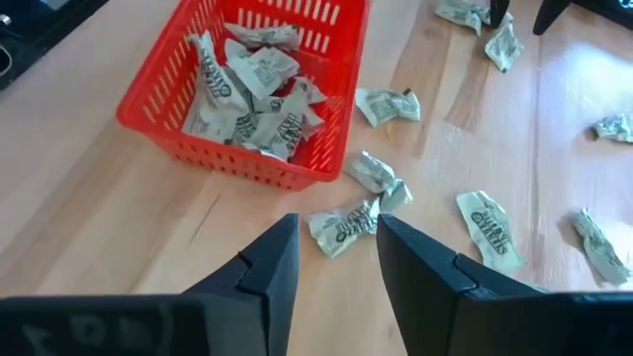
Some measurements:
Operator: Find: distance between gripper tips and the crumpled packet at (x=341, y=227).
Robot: 10cm from the fingertips.
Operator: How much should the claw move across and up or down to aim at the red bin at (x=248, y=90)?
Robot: About 5cm left and 3cm up.
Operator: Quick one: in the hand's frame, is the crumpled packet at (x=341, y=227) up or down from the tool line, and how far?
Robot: You'd move 5cm down.
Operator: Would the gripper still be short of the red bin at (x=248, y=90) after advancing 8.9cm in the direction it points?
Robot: Yes.
